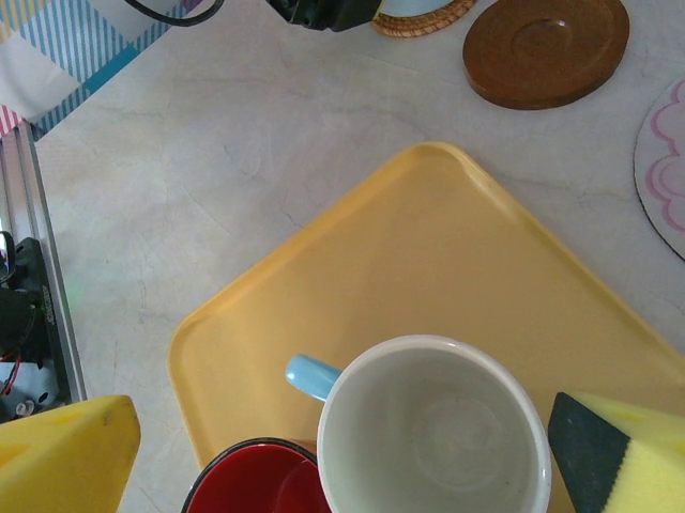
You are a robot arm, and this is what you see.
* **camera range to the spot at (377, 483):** 181 mm.
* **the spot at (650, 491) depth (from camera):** 65 mm.
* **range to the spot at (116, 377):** 348 mm.
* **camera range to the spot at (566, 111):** 287 mm.
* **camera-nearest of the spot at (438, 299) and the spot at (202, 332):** The spot at (438, 299).
